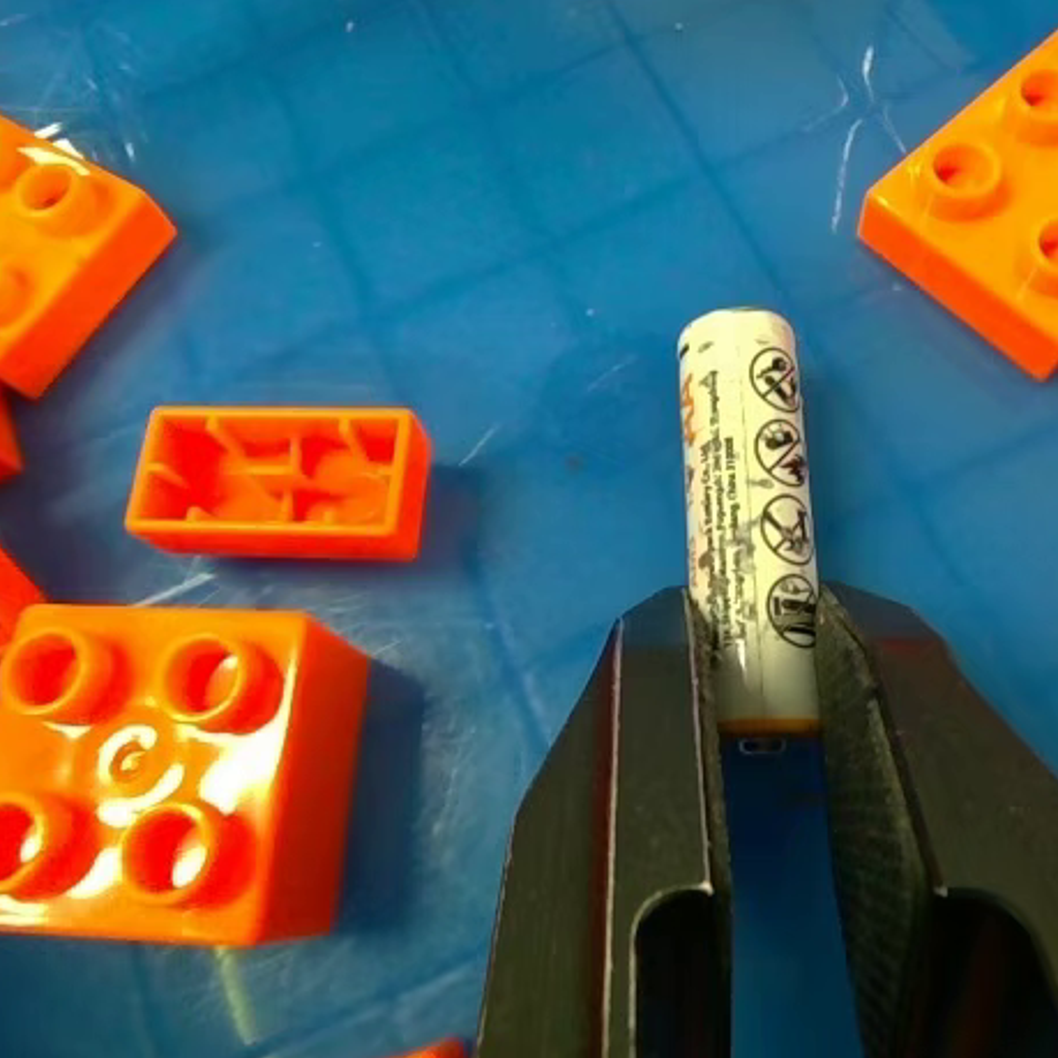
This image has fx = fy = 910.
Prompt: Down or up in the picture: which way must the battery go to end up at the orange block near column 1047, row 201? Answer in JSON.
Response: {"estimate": "up"}

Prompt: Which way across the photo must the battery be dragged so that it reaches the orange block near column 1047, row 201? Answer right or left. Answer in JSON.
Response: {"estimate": "right"}

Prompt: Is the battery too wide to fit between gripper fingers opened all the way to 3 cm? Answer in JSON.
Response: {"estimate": false}

